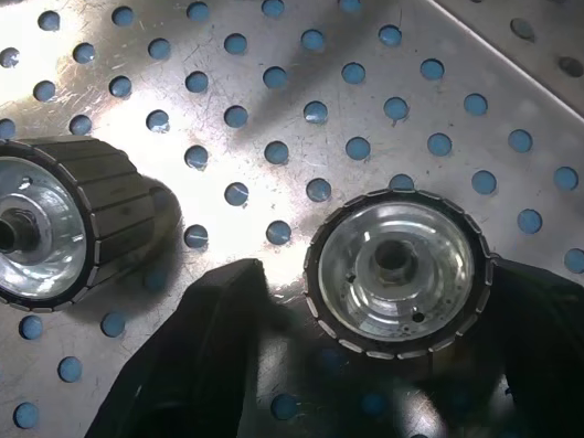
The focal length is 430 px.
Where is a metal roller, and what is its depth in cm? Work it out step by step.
Location: (61, 216)
Edge pixels: (61, 137), (61, 308)
Apparent size = 308 - 137 = 171 px
Actual size ≈ 3.5 cm
Depth = focal length × actual size / apparent size = 430 × 3.5 / 171 = 8.8 cm
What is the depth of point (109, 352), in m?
0.108
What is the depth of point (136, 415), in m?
0.060
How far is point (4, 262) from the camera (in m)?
0.087
